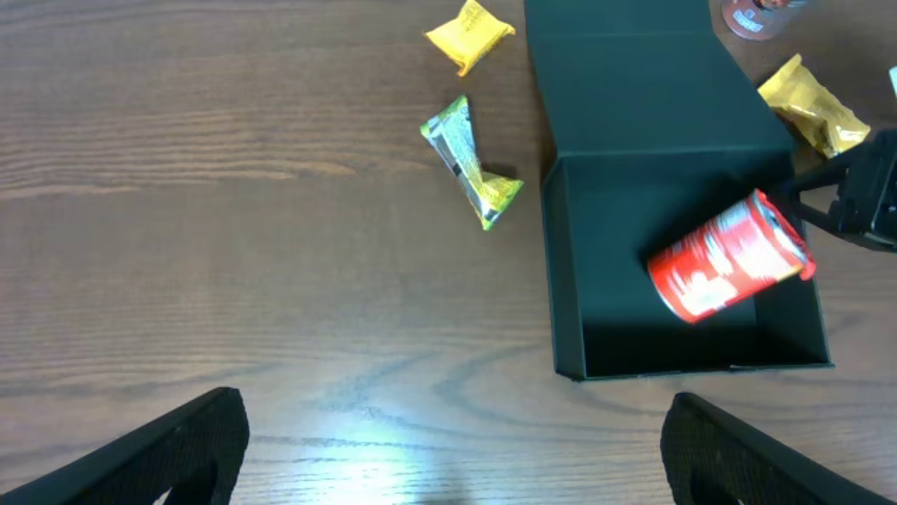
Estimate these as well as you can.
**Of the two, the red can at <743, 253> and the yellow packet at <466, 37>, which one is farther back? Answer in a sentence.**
Of the red can at <743, 253> and the yellow packet at <466, 37>, the one farther from the camera is the yellow packet.

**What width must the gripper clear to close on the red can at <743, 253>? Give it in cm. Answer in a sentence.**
Side to side, the width of the red can at <743, 253> is about 6.3 centimetres.

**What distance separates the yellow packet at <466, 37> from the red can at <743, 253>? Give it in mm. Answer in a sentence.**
The vector from the yellow packet at <466, 37> to the red can at <743, 253> has a length of 319 millimetres.

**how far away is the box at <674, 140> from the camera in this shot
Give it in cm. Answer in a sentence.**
The camera is separated from the box at <674, 140> by 37.8 centimetres.

